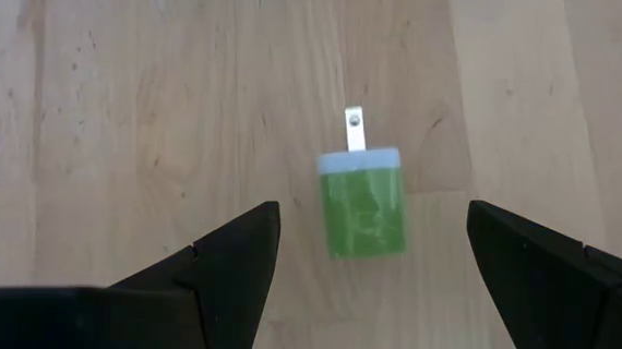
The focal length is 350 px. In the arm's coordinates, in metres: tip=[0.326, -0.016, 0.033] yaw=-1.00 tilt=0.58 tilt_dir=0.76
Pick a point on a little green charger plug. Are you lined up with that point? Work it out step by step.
Little green charger plug: at (365, 202)
Where the gripper would land: (372, 214)
Error right in the image: about -0.002 m
Error up in the image: about 0.004 m
Image right, in the arm's axes = (cos(yaw), sin(yaw)) = (cos(-1.00), sin(-1.00)) = (0.540, -0.841)
Image up, in the arm's axes = (-sin(yaw), cos(yaw)) = (0.841, 0.540)
Move = error right * image right + error up * image up = -0.002 * (0.540, -0.841) + 0.004 * (0.841, 0.540) = (0.002, 0.004) m
New position = tip + move = (0.326, -0.016) + (0.002, 0.004) = (0.328, -0.012) m
Distance to move = sqrt(0.002^2 + 0.004^2) = 0.004 m
Lined up (within 0.02 m)? 0.004 < 0.02, so yes
